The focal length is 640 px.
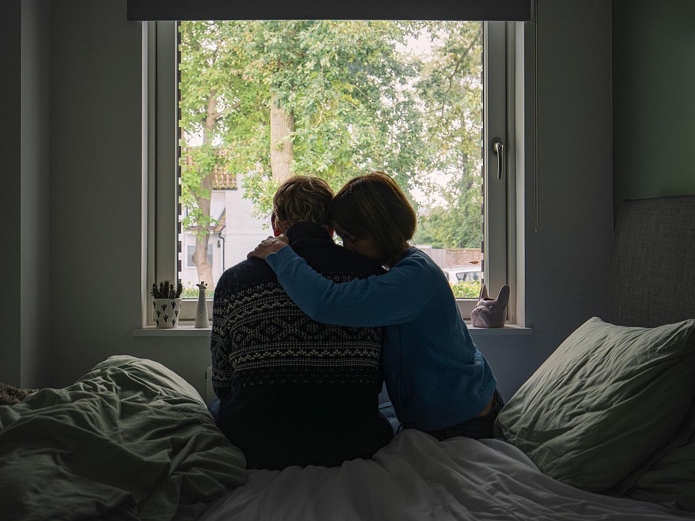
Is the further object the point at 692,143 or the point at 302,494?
the point at 692,143

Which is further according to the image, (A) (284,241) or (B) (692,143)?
(B) (692,143)

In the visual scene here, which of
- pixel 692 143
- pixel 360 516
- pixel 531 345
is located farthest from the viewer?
pixel 531 345

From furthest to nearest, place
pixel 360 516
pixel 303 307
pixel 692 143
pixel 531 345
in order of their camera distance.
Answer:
pixel 531 345 → pixel 692 143 → pixel 303 307 → pixel 360 516

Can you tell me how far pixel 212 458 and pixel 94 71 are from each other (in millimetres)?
1771

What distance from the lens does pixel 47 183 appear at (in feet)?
7.92

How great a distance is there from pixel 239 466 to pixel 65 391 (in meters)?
0.43

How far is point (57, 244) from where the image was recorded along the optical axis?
2.44m

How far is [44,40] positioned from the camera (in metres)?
2.38

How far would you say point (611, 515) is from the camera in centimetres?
116

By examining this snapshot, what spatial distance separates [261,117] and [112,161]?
60cm

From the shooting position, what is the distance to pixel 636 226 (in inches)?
81.7

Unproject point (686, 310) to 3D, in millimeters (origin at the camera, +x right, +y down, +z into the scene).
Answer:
(900, 133, 1735)

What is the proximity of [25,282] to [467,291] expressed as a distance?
5.57 feet

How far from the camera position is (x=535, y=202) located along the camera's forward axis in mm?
2533

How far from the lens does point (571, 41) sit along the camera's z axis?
2.53 m

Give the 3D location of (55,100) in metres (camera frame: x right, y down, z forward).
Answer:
(-1.13, -0.62, 2.44)

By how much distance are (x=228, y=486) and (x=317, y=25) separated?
1.89 m

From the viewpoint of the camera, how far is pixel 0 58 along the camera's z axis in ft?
7.14

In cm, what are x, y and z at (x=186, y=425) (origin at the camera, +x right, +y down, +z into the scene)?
(-35, 36, 139)

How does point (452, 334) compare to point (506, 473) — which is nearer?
point (506, 473)

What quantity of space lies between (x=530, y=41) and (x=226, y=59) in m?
1.21

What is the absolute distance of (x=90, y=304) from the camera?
2447mm
